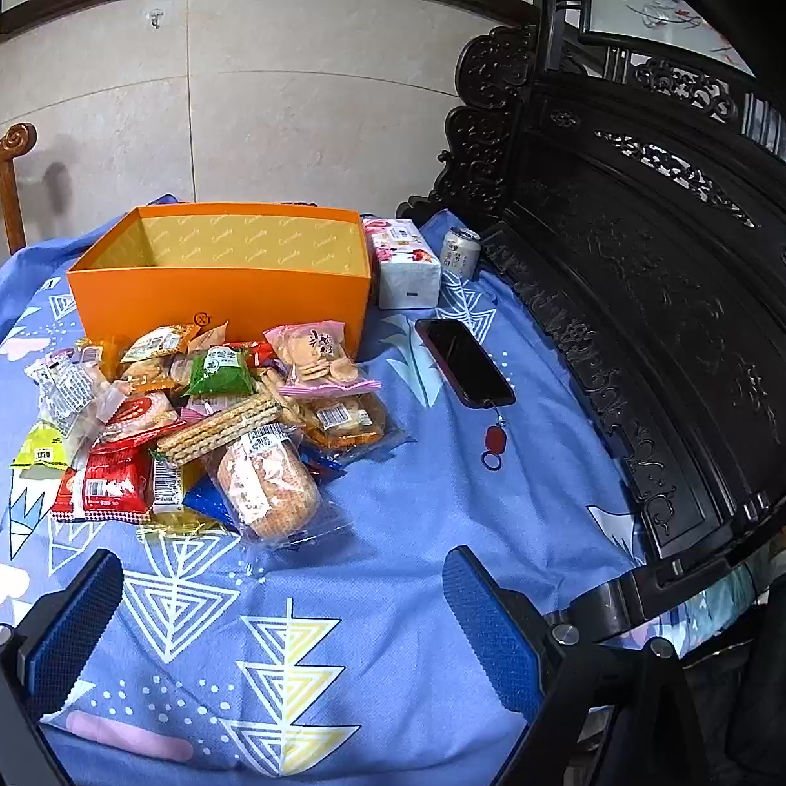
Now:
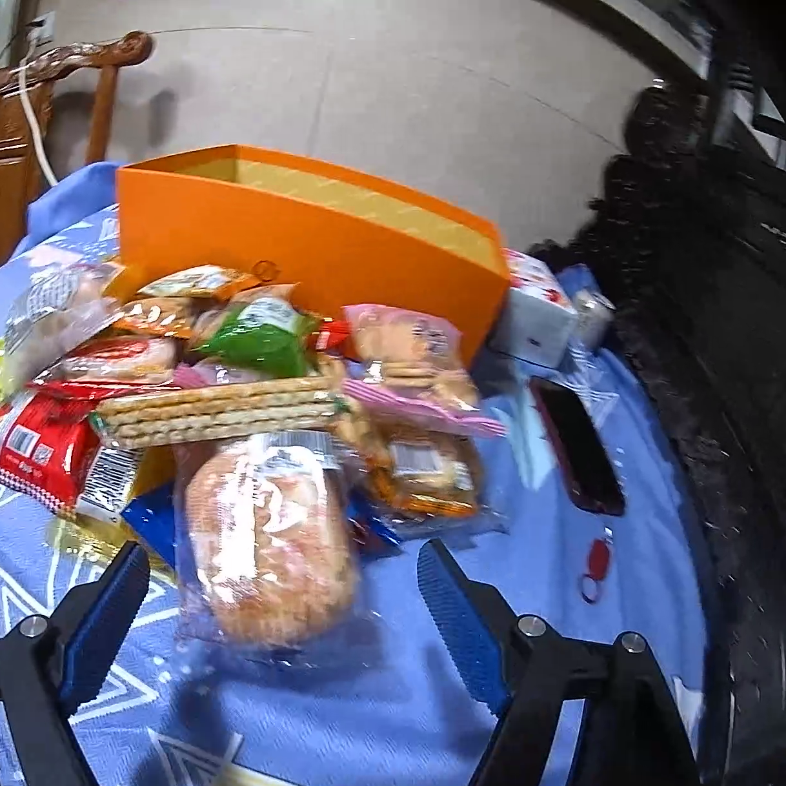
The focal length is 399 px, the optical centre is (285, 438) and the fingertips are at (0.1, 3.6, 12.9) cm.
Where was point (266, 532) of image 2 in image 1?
[265, 479]
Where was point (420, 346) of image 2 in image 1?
[316, 351]
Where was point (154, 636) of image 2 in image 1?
[224, 563]
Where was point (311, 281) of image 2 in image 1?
[234, 315]
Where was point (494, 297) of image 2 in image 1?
[364, 290]
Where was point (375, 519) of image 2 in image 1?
[322, 458]
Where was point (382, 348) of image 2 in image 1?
[294, 358]
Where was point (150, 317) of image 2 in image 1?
[141, 380]
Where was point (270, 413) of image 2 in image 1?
[246, 422]
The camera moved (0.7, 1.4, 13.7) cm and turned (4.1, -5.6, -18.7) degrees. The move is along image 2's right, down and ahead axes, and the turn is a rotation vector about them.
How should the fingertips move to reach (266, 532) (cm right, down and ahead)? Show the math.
In image 1: (265, 479)
Lens distortion: small
With the camera's turn undone = (265, 479) rotated by (-4.1, 5.6, 18.7) degrees = (287, 505)
Parallax in y = 505 − 532 = -27 px
Pixels from centre = 505 − 438 = 67 px
Depth = (focal length × move down − pixels from centre × move ahead) / parallax = (399 × 1.4 − 67 × 13.7) / (-27) = (558.6 − 917.9) / (-27) = -359.3 / (-27) = 13.3 cm
Right of the camera = (x − centre x) × depth / focal length = (266 − 285) × 13.3 / 399 = -0.6 cm
Down from the camera = (y − centre y) × depth / focal length = (532 − 438) × 13.3 / 399 = 3.1 cm
From the fingertips = (right, down, depth) − fingertips = (-0.6, 3.1, 13.3) − (0.1, 3.6, 12.9) = (-0.7, -0.5, 0.4) cm
Between the fingers? yes
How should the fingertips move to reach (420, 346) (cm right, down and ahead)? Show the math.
In image 1: (316, 351)
Lens distortion: small
With the camera's turn undone = (316, 351) rotated by (-4.1, 5.6, 18.7) degrees = (376, 400)
Parallax in y = 400 − 346 = 54 px
Pixels from centre = 400 − 438 = -38 px
Depth = (focal length × move down − pixels from centre × move ahead) / parallax = (399 × 1.4 − (-38) × 13.7) / 54 = (558.6 − (-520.6)) / 54 = 1079.2 / 54 = 20.0 cm
Right of the camera ≈ 7.2 cm
Down from the camera ≈ -4.9 cm
From the fingertips = (right, down, depth) − fingertips = (7.2, -4.9, 20.0) − (0.1, 3.6, 12.9) = (7.1, -8.5, 7.1) cm
Between the fingers? no
